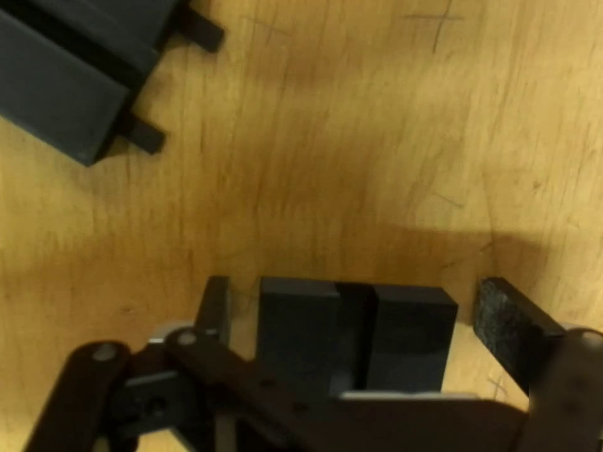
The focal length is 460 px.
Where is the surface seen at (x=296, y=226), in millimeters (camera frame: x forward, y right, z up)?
(154, -2, 0)

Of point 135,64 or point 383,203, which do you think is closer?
point 135,64

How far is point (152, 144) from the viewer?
14.0 centimetres

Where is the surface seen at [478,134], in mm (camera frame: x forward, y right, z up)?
(150, 55, 29)

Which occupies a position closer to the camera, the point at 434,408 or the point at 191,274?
the point at 434,408

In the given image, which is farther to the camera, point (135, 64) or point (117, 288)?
point (117, 288)

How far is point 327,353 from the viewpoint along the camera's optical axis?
0.507ft

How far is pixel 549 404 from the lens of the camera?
0.089 meters

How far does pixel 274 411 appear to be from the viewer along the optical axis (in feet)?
0.271

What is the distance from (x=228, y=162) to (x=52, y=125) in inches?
2.04

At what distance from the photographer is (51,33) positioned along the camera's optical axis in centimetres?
12.2

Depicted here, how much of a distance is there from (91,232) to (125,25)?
0.218ft

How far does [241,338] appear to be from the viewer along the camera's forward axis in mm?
164

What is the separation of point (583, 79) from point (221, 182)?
11.6 cm

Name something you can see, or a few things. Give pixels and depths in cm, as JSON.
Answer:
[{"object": "counter", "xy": [335, 189], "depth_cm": 15.1}]

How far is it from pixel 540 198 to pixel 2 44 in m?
0.169

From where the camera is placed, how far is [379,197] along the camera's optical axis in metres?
0.153

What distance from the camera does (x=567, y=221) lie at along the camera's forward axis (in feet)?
0.528
